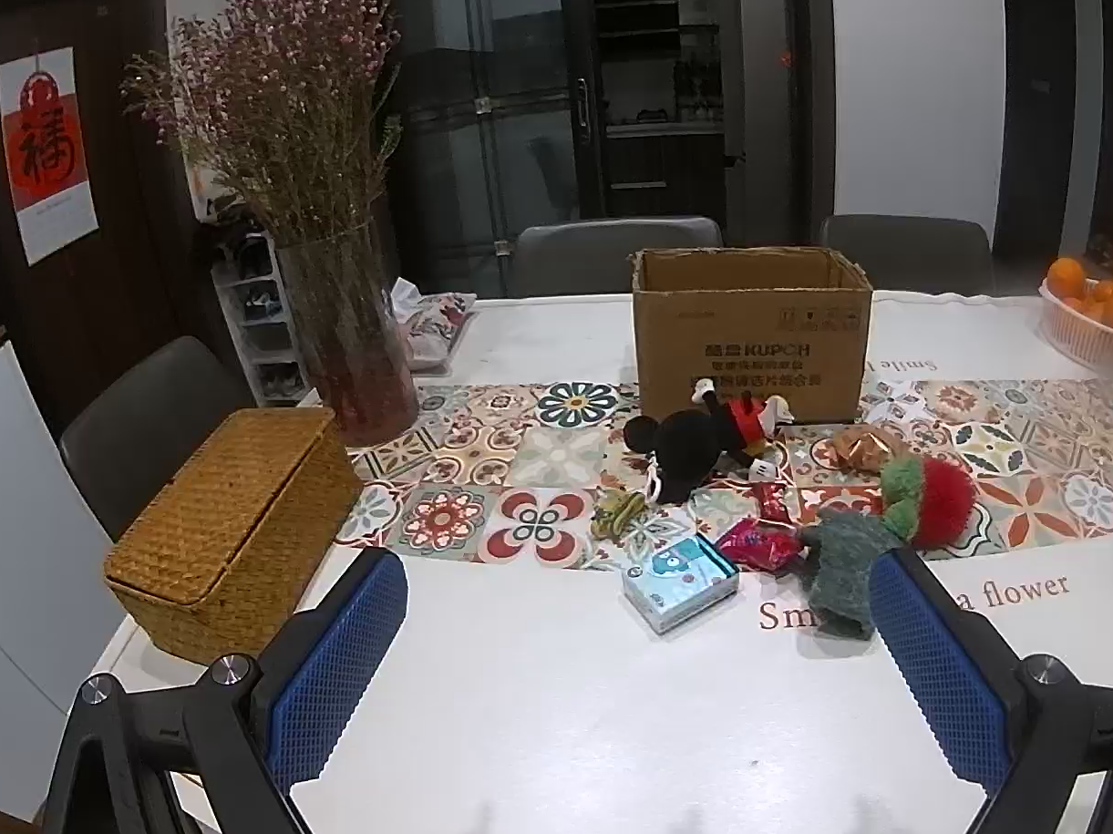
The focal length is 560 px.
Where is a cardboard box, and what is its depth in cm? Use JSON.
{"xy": [767, 322], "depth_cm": 51.8}
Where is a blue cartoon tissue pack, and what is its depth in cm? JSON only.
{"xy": [686, 577], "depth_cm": 38.6}
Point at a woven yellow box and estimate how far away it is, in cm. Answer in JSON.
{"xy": [215, 564], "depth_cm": 31.5}
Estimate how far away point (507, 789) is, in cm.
27.4
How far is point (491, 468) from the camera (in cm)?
55.5
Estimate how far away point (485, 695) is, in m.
0.34
